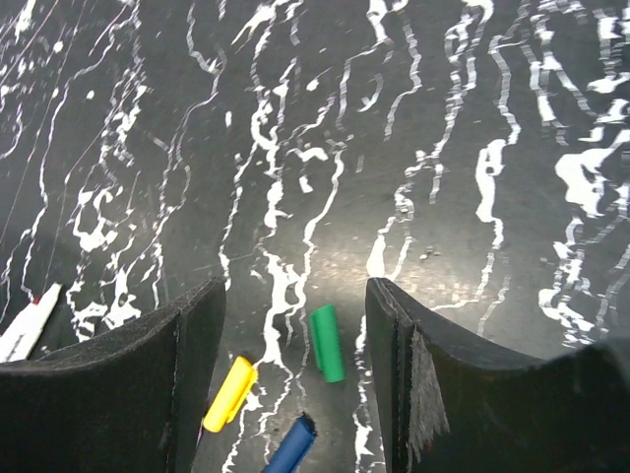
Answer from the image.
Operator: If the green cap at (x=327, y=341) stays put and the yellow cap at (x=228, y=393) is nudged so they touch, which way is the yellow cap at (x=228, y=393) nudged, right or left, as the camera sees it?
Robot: right
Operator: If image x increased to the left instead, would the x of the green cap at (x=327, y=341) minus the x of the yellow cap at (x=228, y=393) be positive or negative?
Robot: negative
